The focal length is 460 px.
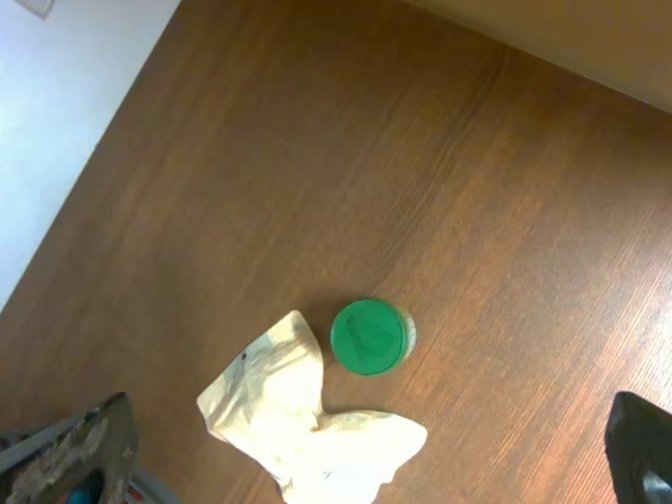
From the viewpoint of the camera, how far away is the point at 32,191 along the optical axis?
579 millimetres

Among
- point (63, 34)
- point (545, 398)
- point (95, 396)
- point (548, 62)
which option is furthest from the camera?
point (95, 396)

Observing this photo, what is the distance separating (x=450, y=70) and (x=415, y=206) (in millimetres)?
156

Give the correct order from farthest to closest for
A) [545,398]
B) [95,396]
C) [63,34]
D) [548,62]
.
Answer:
[95,396]
[63,34]
[548,62]
[545,398]

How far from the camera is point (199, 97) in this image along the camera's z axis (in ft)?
1.899

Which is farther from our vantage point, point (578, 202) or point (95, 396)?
point (95, 396)

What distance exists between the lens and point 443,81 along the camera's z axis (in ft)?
1.602

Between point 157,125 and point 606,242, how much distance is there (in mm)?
539

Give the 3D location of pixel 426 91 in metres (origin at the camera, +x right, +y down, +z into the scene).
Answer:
(0.100, -0.177, 0.493)

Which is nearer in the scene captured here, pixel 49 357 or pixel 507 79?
pixel 507 79

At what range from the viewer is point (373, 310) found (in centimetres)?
39.7

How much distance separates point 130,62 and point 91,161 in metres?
0.137

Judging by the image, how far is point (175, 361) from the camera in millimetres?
542

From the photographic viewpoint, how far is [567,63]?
442 millimetres

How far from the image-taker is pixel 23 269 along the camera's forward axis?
0.625 meters

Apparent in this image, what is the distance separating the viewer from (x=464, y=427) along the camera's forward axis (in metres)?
0.439

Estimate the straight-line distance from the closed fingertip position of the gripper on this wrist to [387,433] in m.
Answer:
0.370

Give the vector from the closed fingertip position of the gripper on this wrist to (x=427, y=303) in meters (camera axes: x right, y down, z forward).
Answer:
(0.088, 0.018, 0.370)

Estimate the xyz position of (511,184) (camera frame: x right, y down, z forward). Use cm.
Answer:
(18.2, -7.0, 45.3)

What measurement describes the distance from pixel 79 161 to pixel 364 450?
0.500 m

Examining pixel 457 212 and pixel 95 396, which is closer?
pixel 457 212

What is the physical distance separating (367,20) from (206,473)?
0.545m

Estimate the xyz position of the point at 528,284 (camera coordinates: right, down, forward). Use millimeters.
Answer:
(192, 33, 437)

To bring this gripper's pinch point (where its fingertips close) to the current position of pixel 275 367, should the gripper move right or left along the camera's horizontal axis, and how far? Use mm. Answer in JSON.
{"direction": "left", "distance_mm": 69}

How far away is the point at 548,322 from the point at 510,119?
0.697 feet

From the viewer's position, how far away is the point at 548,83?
1.491 feet

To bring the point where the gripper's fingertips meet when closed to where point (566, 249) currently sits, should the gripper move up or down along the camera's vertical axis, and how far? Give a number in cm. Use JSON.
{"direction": "up", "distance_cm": 3.6}
